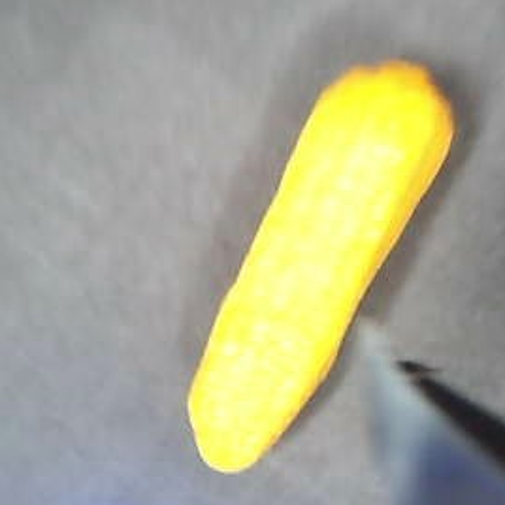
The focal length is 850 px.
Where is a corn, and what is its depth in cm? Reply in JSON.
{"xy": [372, 144], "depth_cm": 24.7}
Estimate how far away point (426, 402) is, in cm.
11.0
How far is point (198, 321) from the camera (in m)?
0.290
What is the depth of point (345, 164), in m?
0.249
